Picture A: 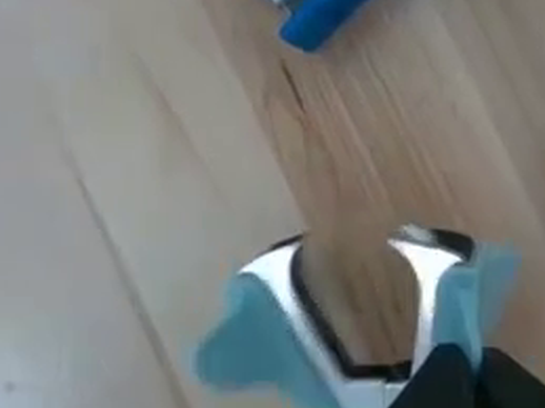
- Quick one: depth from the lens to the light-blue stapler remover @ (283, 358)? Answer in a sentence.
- The light-blue stapler remover @ (283, 358) appears at a camera distance of 14.2 cm.
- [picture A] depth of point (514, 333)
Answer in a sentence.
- In camera coordinates, point (514, 333) has a depth of 12.8 cm.
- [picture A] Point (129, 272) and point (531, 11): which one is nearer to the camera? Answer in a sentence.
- From the camera's viewpoint, the closer of point (129, 272) and point (531, 11) is point (531, 11).
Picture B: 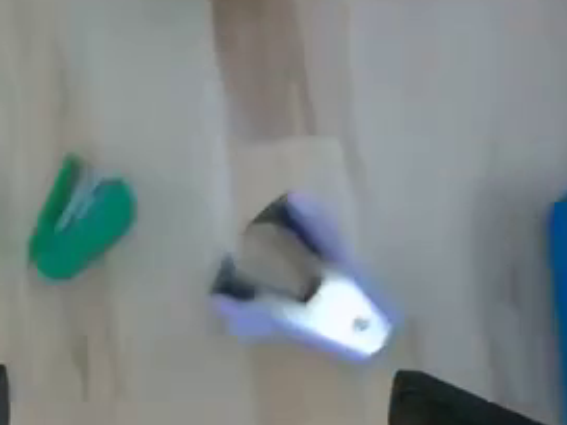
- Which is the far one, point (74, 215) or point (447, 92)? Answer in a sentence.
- Between point (74, 215) and point (447, 92), the object deeper in the scene is point (447, 92).
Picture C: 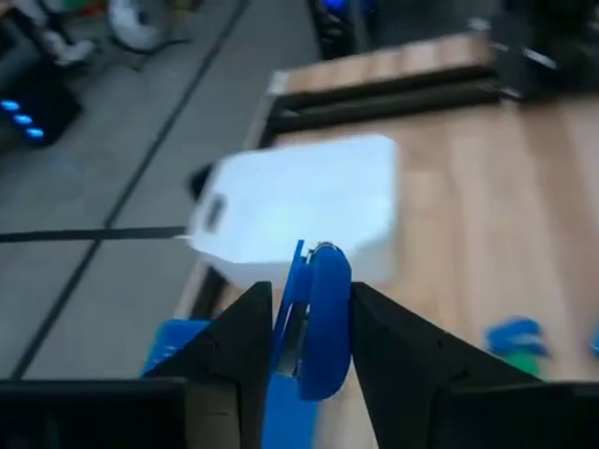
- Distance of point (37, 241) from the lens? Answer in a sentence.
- Point (37, 241) is at a depth of 214.6 cm.
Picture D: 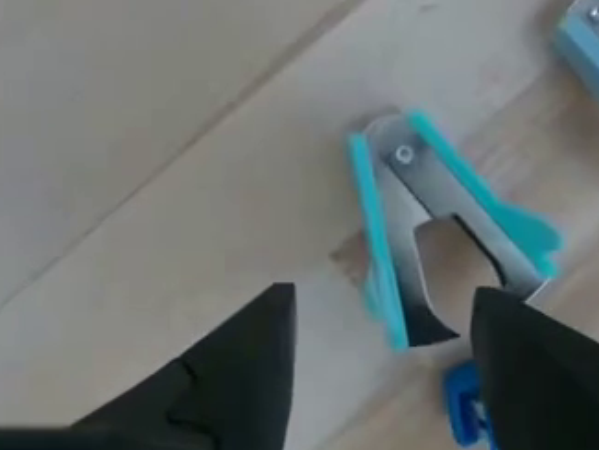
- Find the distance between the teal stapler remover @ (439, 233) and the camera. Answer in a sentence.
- The depth at the teal stapler remover @ (439, 233) is 15.8 cm.
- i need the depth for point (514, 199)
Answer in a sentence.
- Relative to the camera, point (514, 199) sits at a depth of 15.8 cm.
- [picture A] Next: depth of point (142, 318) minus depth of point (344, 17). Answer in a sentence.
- Relative to the camera, point (142, 318) is deeper than point (344, 17) by 2.2 cm.
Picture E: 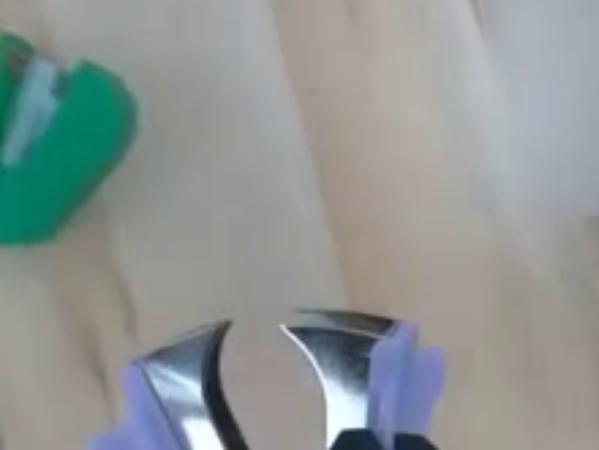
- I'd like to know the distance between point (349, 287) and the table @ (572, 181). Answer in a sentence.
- Measured point to point, point (349, 287) and the table @ (572, 181) are 4.9 cm apart.
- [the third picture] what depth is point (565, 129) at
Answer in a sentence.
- The estimated depth of point (565, 129) from the camera is 45.2 cm.
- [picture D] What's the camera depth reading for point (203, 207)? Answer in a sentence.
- The distance from the camera to point (203, 207) is 14.9 cm.
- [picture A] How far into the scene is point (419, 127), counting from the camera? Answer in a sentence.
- The camera is separated from point (419, 127) by 13.6 cm.
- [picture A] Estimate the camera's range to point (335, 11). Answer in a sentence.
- The distance between the camera and point (335, 11) comes out to 13.5 cm.
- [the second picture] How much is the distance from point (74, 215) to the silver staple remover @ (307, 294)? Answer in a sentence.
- The vector from point (74, 215) to the silver staple remover @ (307, 294) has a length of 7.7 cm.
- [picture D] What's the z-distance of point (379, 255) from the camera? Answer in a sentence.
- The image puts point (379, 255) at a depth of 14.0 cm.
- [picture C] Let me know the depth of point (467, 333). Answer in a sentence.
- From the look of it, point (467, 333) is 33.8 cm from the camera.
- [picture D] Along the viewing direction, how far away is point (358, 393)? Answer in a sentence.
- Point (358, 393) sits 16.4 cm from the camera.
